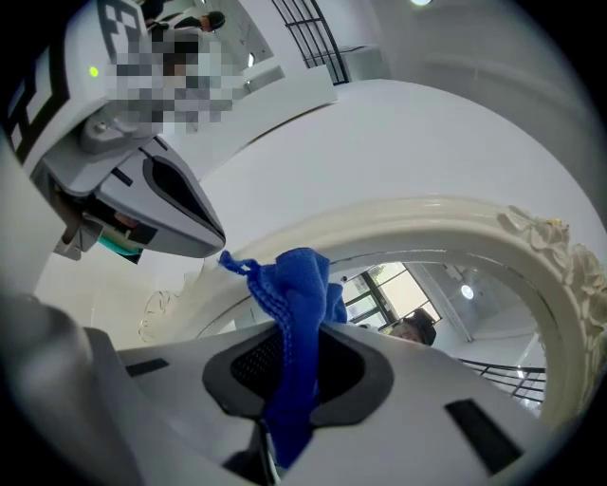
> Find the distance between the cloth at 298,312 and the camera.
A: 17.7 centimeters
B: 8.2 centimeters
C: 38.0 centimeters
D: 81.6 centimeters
B
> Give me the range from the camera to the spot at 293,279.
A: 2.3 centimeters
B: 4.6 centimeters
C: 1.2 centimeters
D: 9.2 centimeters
D
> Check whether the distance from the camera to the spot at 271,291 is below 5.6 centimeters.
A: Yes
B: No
B
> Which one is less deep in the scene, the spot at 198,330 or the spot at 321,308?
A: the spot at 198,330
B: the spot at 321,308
B
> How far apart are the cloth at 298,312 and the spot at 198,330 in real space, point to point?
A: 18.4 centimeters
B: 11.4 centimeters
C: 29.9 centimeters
A
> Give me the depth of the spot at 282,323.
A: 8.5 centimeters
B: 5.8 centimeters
A
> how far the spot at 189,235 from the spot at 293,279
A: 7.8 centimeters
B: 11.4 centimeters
A
